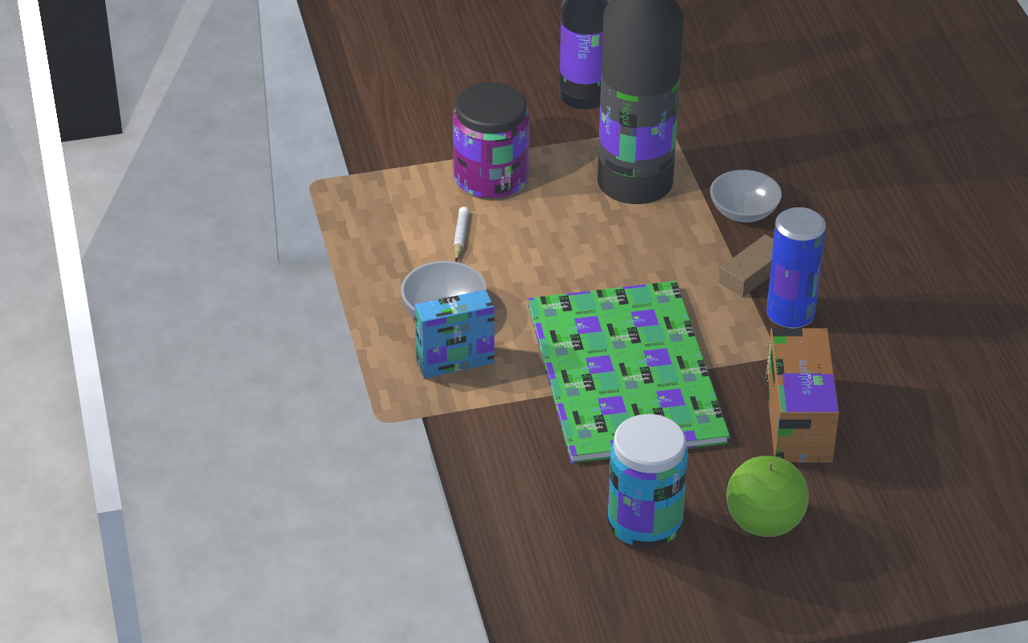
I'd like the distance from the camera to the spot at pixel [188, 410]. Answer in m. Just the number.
3.67
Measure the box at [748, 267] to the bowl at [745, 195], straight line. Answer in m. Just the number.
0.15
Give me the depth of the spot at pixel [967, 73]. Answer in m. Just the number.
3.00
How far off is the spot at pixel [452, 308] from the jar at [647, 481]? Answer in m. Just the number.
0.33
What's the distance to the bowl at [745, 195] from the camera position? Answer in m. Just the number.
2.82
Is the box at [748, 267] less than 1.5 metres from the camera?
no
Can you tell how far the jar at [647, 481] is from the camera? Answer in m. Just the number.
2.35
